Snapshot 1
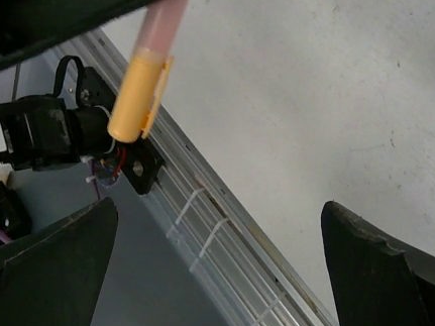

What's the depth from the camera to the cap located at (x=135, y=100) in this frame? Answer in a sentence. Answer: The cap located at (x=135, y=100) lies at roughly 17.6 cm from the camera.
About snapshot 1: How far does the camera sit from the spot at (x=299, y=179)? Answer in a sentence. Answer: The spot at (x=299, y=179) is at a depth of 35.4 cm.
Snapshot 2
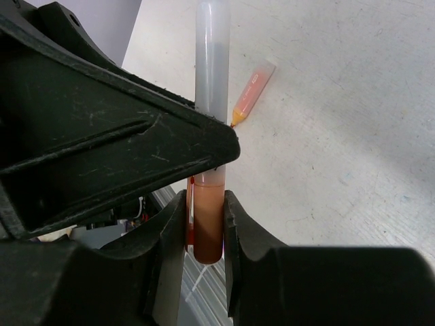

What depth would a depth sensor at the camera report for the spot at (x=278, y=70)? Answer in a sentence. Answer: The distance between the camera and the spot at (x=278, y=70) comes out to 34.1 cm.
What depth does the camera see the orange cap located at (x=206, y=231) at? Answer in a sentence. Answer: Measured from the camera, the orange cap located at (x=206, y=231) is 12.0 cm away.
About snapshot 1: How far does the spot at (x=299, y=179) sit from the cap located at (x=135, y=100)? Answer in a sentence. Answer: The distance from the cap located at (x=135, y=100) to the spot at (x=299, y=179) is 21.3 cm.
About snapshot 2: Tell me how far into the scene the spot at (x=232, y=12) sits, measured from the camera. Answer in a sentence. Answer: The distance between the camera and the spot at (x=232, y=12) comes out to 39.4 cm.
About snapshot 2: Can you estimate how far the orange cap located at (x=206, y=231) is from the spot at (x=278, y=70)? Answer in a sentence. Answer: The Euclidean distance from the spot at (x=278, y=70) to the orange cap located at (x=206, y=231) measures 28.1 cm.
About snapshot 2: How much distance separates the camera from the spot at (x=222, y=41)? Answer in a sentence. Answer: Judging by eye, the spot at (x=222, y=41) is 10.6 cm from the camera.
